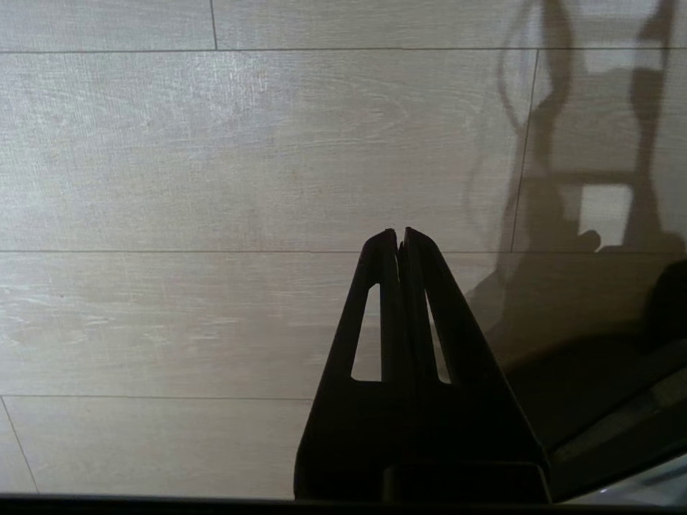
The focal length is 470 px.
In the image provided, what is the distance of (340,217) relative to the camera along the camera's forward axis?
1.574 ft

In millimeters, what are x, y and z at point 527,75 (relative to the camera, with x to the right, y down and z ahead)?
(167, -165, 417)

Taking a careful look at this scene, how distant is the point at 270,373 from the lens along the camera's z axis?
562mm

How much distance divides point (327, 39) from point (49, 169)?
1.006 feet

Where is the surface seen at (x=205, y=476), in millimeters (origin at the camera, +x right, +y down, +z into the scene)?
(-190, 303, 645)

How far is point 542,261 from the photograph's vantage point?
48.7 cm

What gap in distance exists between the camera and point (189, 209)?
48.5 centimetres

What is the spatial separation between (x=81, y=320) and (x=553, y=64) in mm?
567

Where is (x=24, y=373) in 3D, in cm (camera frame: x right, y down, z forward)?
(-39.8, 14.6, 59.2)

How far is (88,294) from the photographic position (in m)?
0.535

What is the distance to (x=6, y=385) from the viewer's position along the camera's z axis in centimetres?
60.3

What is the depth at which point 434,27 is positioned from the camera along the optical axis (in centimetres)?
40.6

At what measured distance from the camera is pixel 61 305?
1.781 feet

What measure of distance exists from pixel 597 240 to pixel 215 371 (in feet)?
1.488

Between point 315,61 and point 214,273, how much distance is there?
9.58 inches

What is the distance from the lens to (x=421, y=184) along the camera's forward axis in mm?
462

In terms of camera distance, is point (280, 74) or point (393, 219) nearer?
point (280, 74)

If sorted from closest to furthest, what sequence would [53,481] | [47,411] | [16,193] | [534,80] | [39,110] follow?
1. [534,80]
2. [39,110]
3. [16,193]
4. [47,411]
5. [53,481]

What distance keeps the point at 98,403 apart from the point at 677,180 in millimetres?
710

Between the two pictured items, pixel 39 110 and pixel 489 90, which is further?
pixel 39 110

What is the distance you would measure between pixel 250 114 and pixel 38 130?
21.1 centimetres

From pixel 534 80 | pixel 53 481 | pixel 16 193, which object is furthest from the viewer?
pixel 53 481

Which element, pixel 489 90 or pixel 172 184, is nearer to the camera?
pixel 489 90
